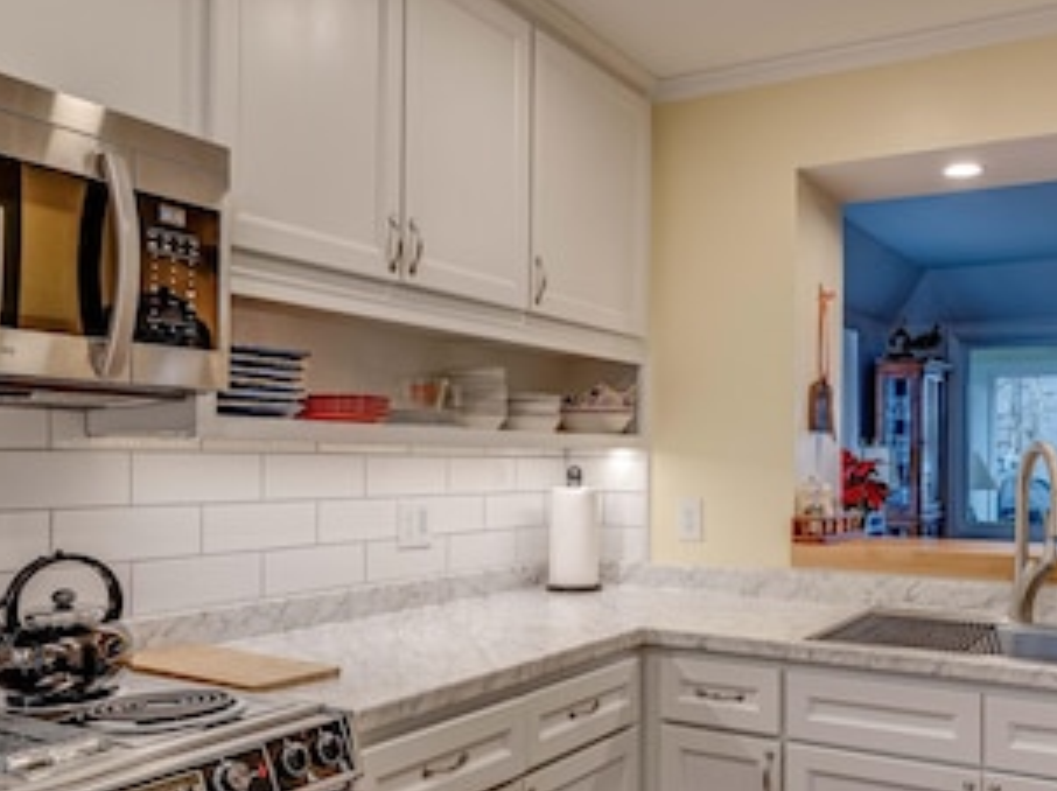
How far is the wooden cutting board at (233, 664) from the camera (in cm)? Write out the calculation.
Edge pixels: (138, 651), (326, 681)
Actual span ≈ 33.3 cm
Span in pixels = √((326 − 138)² + (681 − 651)²) = 190 px
Focal length ≈ 1100 px
Depth = focal length × actual span ÷ span in pixels = 1100 × 33.3 ÷ 190 = 192.8 cm
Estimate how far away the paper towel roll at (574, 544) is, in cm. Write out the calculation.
Edge pixels: (574, 485), (574, 591)
Actual span ≈ 29.8 cm
Span in pixels = 591 − 485 = 106 px
Depth = focal length × actual span ÷ span in pixels = 1100 × 29.8 ÷ 106 = 309.2 cm
